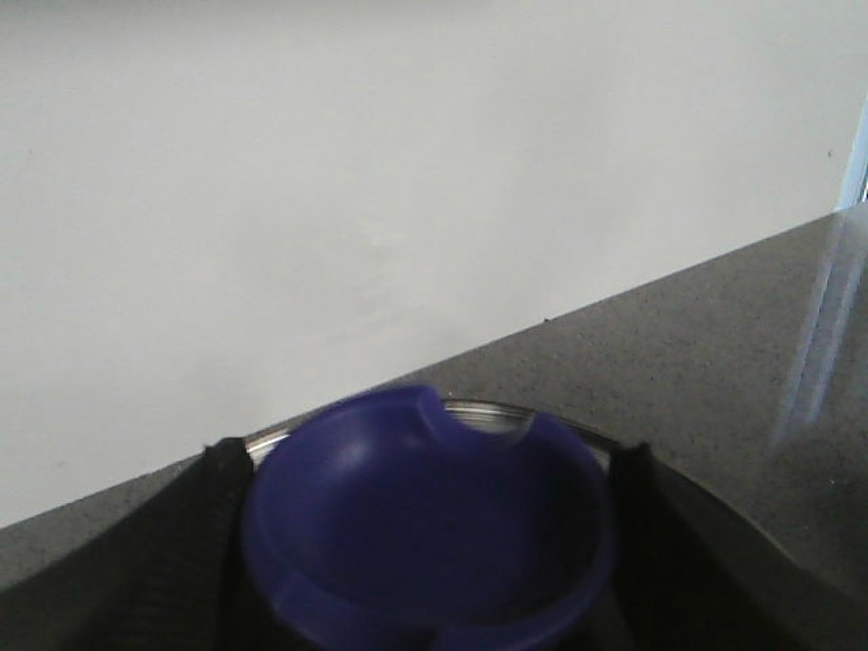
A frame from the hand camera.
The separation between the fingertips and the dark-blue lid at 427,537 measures 0.8 centimetres.
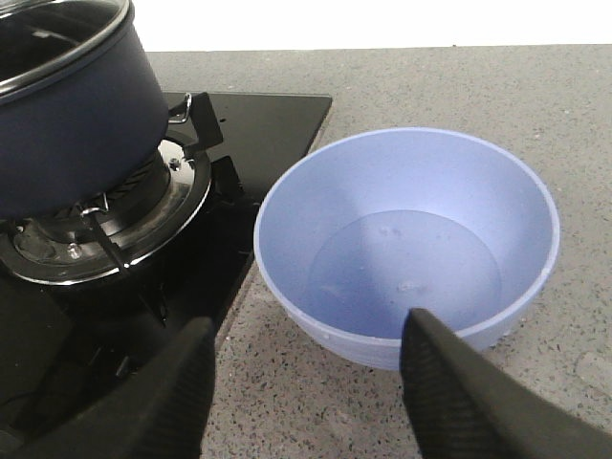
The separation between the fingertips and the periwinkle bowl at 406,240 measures 19.3 centimetres.
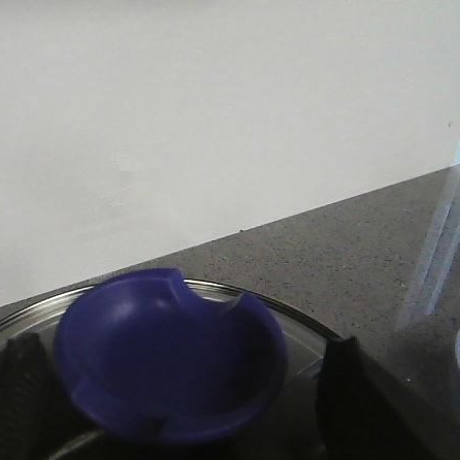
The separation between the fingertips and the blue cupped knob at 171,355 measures 2.3 centimetres.
